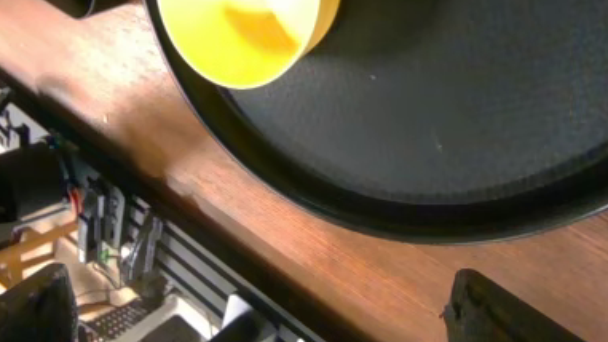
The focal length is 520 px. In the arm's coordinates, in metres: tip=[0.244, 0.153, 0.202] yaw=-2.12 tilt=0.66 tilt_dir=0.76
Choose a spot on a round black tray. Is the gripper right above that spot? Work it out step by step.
Round black tray: at (524, 77)
Spot straight below the gripper: (515, 85)
Gap right in the picture ≈ 0.003 m
Gap up in the picture ≈ 0.004 m
Picture right, in the arm's axes = (cos(yaw), sin(yaw)) = (cos(-2.12), sin(-2.12)) = (-0.522, -0.853)
Picture up, in the arm's axes = (-sin(yaw), cos(yaw)) = (0.853, -0.522)
Move = gap right × picture right + gap up × picture up = 0.003 × (-0.522, -0.853) + 0.004 × (0.853, -0.522) = (0.002, -0.005) m
New position = tip + move = (0.244, 0.153) + (0.002, -0.005) = (0.246, 0.148) m
Length of the move = √(0.002² + (-0.005)²) = 0.005 m
Lined up (within 0.02 m)? 0.005 < 0.02, so yes
